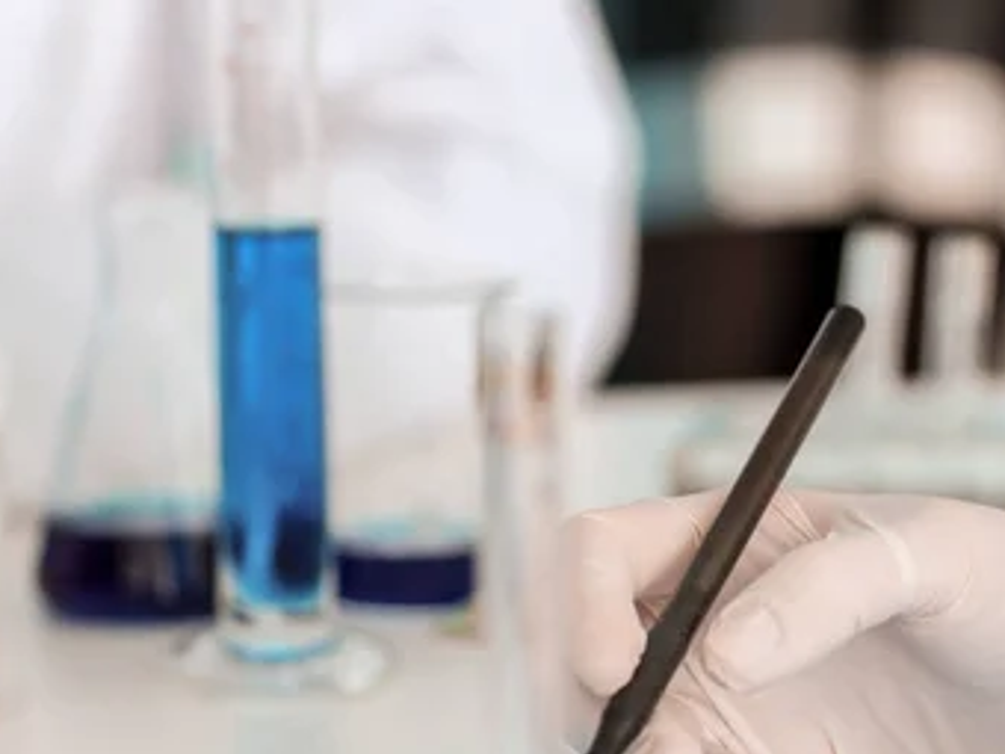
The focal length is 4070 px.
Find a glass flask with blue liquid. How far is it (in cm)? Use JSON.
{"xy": [140, 430], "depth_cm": 124.5}
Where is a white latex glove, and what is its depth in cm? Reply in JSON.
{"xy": [911, 666], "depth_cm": 97.3}
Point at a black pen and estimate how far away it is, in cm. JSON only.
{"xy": [722, 542], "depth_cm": 91.0}
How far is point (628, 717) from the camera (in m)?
0.896
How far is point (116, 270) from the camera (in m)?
1.243
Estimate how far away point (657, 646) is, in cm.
90.3
